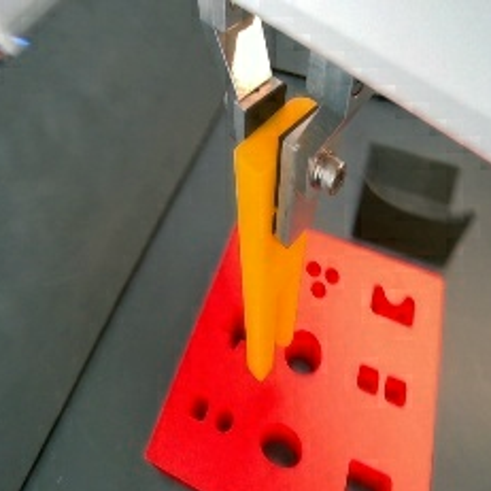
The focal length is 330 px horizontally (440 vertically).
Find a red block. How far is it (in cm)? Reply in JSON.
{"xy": [336, 445], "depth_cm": 28.3}
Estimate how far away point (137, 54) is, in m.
0.45
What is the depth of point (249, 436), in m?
0.29
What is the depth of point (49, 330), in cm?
34.8
